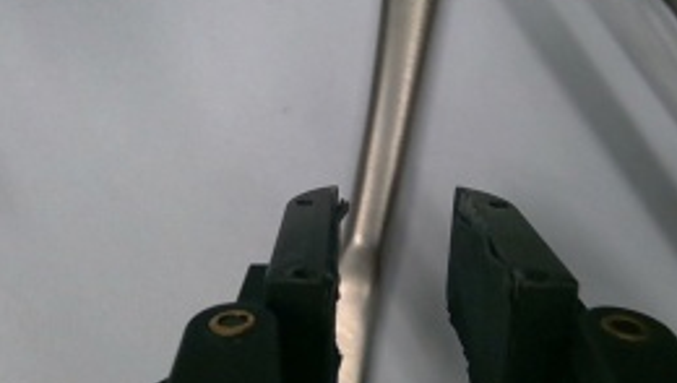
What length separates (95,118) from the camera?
0.146 m

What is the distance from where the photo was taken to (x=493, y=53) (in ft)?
0.443

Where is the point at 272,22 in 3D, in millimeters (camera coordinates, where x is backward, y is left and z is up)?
(-143, 17, 43)

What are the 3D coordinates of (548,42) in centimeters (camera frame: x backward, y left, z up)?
(-13.4, -5.0, 3.5)

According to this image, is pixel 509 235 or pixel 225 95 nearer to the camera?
pixel 509 235

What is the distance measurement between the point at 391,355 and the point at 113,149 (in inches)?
3.41

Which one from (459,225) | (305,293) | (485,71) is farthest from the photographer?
(485,71)

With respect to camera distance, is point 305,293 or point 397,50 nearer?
point 305,293

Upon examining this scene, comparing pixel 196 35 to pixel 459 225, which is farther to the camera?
pixel 196 35

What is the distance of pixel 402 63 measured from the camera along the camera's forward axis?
0.137 metres

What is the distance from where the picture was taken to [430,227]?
13.3cm

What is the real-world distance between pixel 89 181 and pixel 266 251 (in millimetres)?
50

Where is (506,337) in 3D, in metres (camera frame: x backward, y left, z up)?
(-0.072, -0.021, -0.018)

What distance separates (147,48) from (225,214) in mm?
48

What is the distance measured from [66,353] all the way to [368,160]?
9.0 centimetres

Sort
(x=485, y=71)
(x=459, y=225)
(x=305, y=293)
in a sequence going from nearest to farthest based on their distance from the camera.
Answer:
(x=305, y=293) < (x=459, y=225) < (x=485, y=71)

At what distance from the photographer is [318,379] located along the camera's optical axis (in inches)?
2.87

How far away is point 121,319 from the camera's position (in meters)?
0.141

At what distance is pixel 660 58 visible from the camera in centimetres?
13.0

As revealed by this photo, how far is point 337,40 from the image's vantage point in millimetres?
140

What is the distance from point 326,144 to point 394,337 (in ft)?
0.159

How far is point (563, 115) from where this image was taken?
13.2 centimetres

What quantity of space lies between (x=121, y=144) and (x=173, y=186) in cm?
1.8
